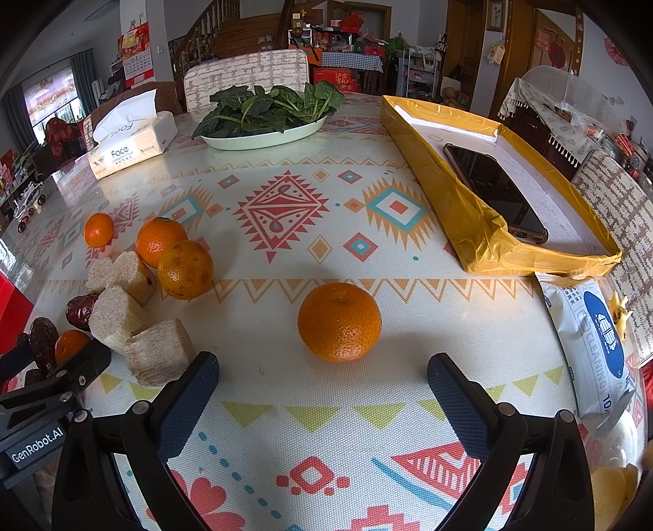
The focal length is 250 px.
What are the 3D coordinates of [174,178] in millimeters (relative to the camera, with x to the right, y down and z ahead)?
(-165, -115, 227)

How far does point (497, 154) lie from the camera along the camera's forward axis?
0.279m

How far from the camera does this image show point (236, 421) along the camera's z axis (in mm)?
97

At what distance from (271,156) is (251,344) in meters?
0.204

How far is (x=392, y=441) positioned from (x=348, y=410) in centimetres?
2.5

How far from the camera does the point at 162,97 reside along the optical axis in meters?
0.536

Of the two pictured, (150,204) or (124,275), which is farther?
(150,204)

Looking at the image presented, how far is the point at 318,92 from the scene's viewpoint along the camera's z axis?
0.230 metres

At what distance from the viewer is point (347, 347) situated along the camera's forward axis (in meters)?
0.095

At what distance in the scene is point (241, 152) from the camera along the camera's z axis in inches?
9.88

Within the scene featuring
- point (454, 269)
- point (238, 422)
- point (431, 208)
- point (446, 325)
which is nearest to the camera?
point (238, 422)

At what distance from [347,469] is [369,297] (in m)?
0.077

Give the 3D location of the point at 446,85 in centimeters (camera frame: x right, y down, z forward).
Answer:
(166.2, -264.3, 227.5)

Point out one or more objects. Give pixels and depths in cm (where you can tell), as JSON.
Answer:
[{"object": "mandarin", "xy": [339, 321], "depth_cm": 9.6}, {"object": "phone", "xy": [494, 192], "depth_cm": 18.8}, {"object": "wipes pack", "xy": [588, 343]}, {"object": "yellow tray", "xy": [474, 221], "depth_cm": 12.9}]

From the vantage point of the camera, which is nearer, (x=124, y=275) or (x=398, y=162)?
(x=124, y=275)

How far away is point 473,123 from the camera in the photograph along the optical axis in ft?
0.985

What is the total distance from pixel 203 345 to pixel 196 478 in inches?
2.78

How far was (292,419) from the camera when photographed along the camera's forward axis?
9.9 centimetres
